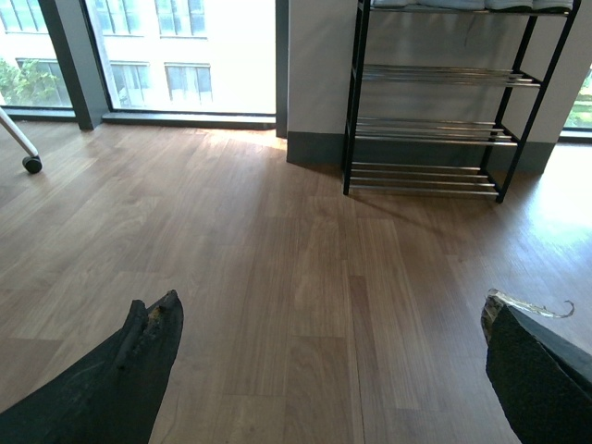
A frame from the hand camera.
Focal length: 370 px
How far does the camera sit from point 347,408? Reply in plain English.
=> About 61.8 cm.
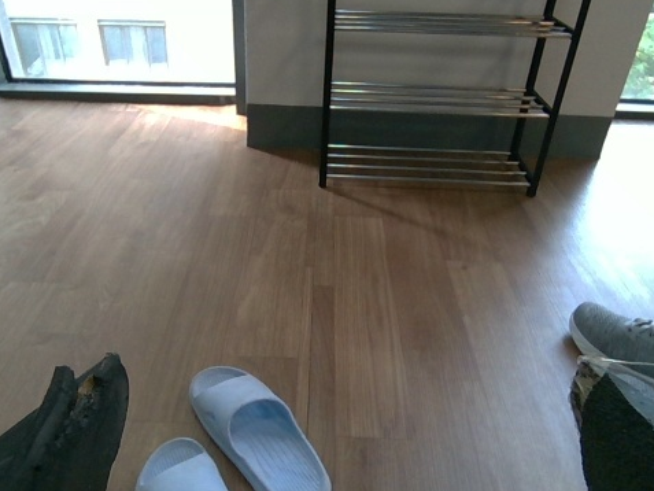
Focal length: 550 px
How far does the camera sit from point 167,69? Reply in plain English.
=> About 187.6 cm.
